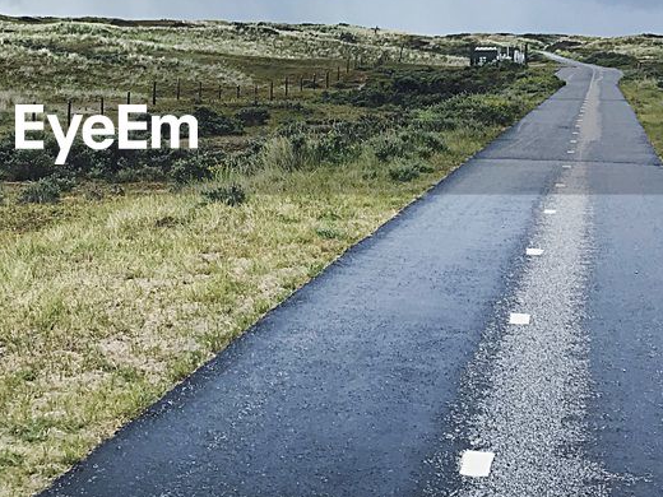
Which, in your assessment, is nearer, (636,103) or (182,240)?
(182,240)

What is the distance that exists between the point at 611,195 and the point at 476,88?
156 feet

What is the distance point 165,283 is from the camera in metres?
12.2

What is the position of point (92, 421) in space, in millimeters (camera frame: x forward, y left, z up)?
(7658, 1903, -1357)

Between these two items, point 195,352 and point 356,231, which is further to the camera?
point 356,231

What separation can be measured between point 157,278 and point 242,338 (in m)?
2.84

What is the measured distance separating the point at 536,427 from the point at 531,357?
1.89 meters

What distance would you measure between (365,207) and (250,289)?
7.30 metres

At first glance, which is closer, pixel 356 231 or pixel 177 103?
pixel 356 231

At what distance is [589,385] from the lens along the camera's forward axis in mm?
8827

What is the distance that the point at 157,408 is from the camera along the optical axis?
798 centimetres

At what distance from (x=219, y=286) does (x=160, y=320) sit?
160cm

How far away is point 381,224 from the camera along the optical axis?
56.4ft

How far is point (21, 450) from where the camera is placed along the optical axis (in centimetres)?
706

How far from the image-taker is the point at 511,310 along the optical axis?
11426 millimetres

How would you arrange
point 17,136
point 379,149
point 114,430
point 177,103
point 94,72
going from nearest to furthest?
point 114,430 < point 379,149 < point 17,136 < point 177,103 < point 94,72

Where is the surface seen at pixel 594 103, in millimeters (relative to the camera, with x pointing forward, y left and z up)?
(55101, -14501, 8191)

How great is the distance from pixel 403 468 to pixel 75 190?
19.8 m

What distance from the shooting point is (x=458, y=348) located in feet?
32.4

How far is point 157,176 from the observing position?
90.1 ft

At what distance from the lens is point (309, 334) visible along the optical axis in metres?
10.3

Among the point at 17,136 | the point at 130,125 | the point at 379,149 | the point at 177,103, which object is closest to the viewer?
the point at 379,149

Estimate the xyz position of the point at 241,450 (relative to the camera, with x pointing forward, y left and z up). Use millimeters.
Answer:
(7210, 676, -1453)
